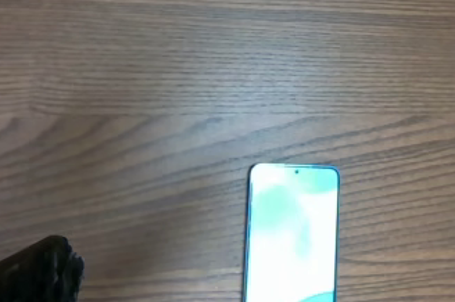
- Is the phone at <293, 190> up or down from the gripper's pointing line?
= down
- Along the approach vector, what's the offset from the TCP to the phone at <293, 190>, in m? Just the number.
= 0.227
